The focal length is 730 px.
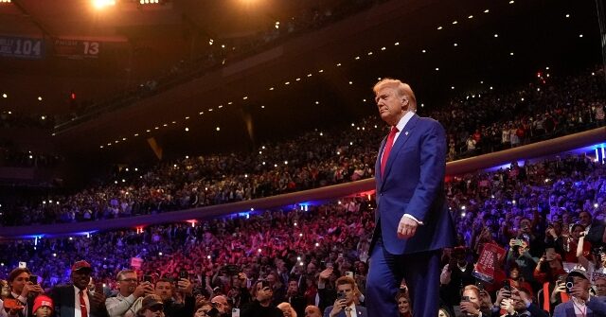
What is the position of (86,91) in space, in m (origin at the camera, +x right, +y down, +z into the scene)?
(-9.53, -2.96, 32.22)

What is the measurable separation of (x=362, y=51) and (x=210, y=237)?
23.4 feet

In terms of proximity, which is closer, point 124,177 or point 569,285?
point 569,285

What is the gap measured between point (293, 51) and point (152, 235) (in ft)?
23.3

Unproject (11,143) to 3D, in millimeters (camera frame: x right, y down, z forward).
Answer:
(-12042, -627, 30266)

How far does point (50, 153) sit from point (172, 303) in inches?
1053

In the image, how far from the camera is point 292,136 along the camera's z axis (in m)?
27.6

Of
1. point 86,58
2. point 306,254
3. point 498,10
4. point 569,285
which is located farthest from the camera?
point 86,58

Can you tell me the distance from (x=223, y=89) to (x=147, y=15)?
5.60m

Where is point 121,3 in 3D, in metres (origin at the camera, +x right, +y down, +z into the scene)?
(-6.93, -5.93, 27.95)

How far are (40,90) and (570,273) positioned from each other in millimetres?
30266

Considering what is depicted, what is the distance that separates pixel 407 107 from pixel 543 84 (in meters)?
18.1

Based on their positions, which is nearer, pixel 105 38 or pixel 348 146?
pixel 348 146

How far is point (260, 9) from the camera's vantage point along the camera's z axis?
27.9 meters

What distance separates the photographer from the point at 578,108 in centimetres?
1546

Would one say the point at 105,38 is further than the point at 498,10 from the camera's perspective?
Yes

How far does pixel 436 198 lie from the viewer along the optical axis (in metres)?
3.39

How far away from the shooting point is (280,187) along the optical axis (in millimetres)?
20750

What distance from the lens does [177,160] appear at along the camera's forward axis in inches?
1158

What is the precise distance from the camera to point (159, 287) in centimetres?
586

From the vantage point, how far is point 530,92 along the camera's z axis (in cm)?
1933

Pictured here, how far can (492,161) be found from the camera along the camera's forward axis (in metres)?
16.1

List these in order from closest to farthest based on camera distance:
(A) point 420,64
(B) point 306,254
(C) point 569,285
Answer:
1. (C) point 569,285
2. (B) point 306,254
3. (A) point 420,64
